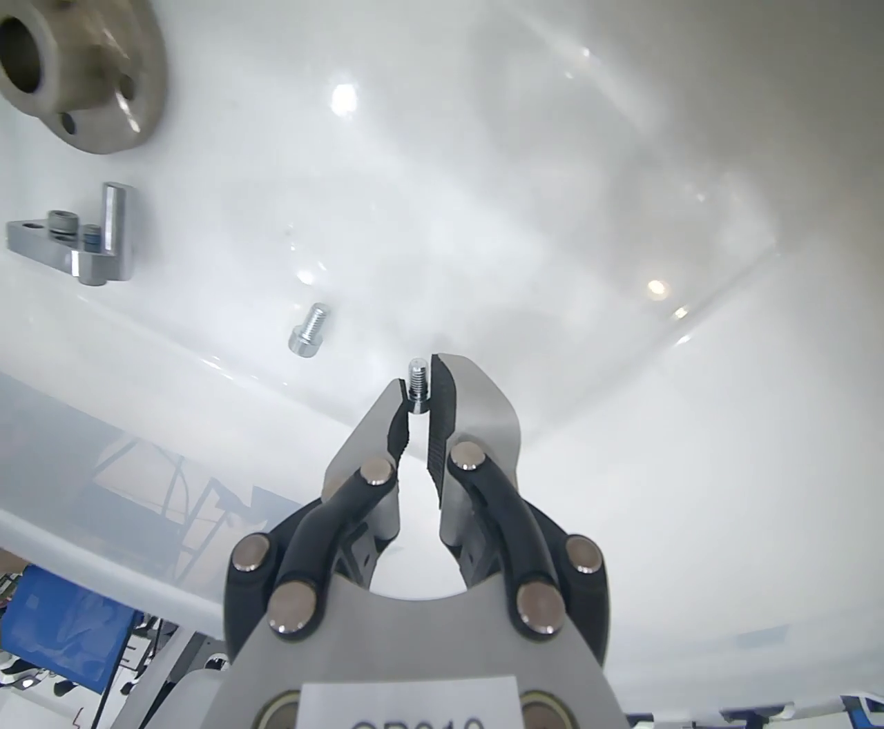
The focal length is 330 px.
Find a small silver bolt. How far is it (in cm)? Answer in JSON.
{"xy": [418, 377], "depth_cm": 11.5}
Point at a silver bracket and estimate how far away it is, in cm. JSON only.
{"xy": [74, 242], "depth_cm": 11.7}
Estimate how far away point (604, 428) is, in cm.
15.6
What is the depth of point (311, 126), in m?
0.095
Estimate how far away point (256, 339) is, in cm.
15.4
